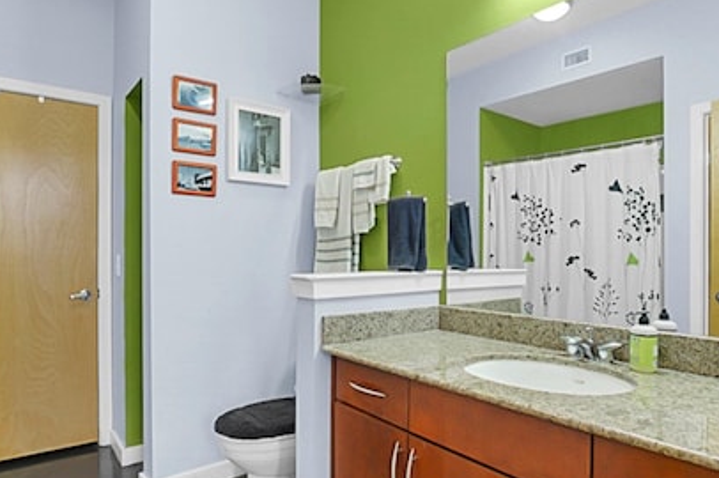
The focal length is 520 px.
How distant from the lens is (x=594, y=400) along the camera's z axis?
3.58ft

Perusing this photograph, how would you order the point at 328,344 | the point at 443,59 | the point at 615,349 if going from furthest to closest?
the point at 443,59 → the point at 328,344 → the point at 615,349

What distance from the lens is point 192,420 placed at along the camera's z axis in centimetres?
252

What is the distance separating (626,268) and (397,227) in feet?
3.23

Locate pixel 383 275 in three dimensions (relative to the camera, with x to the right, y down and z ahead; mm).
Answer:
(94, 142, 1930)

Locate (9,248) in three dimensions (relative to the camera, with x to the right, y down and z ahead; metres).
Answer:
(-1.87, 0.06, 2.86)

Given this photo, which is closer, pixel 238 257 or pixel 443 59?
pixel 443 59

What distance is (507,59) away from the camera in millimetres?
1897

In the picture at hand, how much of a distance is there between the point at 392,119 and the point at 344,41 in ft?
2.17

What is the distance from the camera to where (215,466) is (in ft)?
8.42

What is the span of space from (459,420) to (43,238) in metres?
2.66

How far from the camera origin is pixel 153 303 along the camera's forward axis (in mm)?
2430

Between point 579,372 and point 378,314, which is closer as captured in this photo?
point 579,372

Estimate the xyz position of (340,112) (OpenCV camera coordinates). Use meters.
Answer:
(-0.09, -0.66, 2.84)

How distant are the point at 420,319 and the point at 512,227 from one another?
1.67 ft

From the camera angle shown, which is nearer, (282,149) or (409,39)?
(409,39)

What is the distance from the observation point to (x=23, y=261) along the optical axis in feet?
9.49

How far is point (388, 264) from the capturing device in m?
2.31

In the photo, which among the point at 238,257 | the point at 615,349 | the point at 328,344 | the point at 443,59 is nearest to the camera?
the point at 615,349

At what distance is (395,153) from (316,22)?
1127 mm

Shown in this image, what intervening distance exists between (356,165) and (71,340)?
192 cm

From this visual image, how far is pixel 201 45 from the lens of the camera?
8.69 feet

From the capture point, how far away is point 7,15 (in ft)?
9.59
